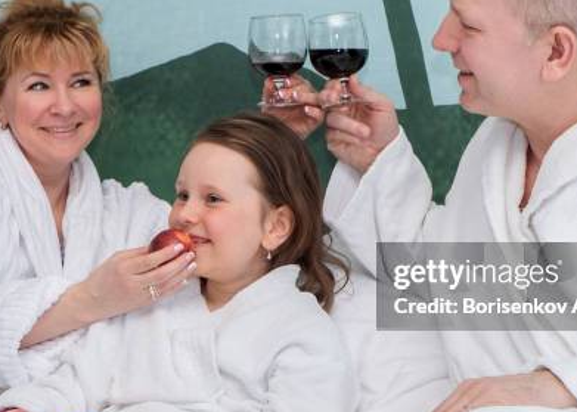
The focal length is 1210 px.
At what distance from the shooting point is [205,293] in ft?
9.10

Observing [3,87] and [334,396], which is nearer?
[334,396]

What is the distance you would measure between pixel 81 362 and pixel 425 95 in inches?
46.0

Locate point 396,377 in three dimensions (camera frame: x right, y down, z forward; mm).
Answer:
(247, 392, 2787)

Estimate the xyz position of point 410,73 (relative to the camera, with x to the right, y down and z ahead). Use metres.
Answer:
(0.33, -0.35, 3.23)

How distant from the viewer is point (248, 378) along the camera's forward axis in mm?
2534

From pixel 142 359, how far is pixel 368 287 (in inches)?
22.9

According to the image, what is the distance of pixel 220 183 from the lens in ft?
8.63

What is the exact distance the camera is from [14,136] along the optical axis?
298 cm

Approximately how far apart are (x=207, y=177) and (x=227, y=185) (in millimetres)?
48

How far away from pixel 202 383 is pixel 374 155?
0.71 metres

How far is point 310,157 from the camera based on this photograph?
9.20 feet

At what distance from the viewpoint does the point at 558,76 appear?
8.19ft

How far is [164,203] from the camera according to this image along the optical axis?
10.2 feet

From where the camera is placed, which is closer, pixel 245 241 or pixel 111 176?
pixel 245 241

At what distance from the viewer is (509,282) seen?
2623 mm

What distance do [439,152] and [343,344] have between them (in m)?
0.79

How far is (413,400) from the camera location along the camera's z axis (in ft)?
9.01

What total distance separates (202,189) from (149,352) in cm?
38

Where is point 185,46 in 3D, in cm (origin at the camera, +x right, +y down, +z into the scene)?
(-29, -44, 335)
